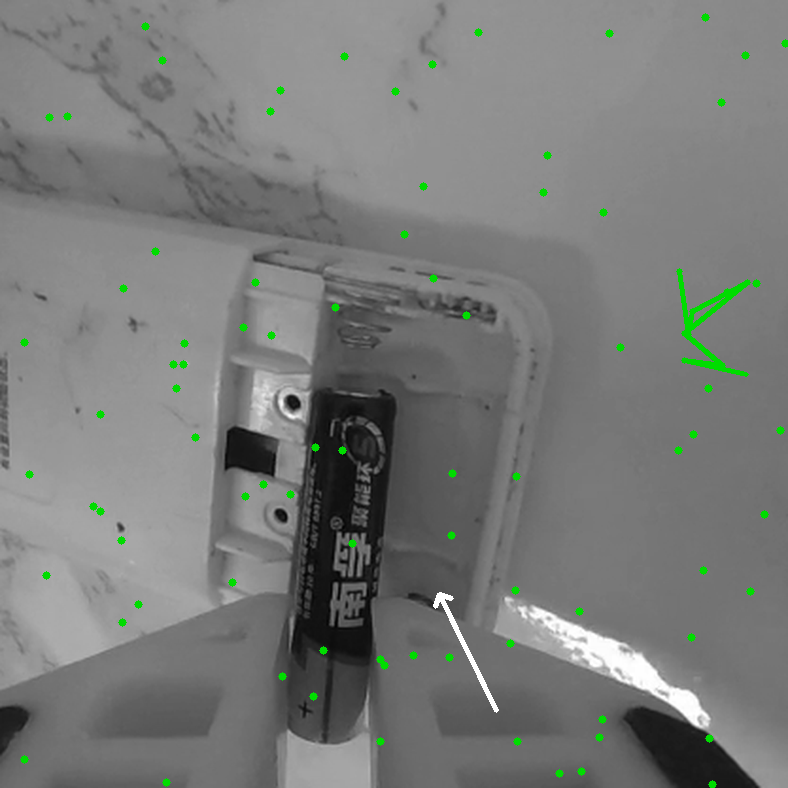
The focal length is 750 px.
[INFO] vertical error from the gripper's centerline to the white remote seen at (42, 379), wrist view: up 2.4 cm
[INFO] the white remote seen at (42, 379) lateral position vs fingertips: left 4.1 cm
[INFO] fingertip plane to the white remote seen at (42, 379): 2.3 cm
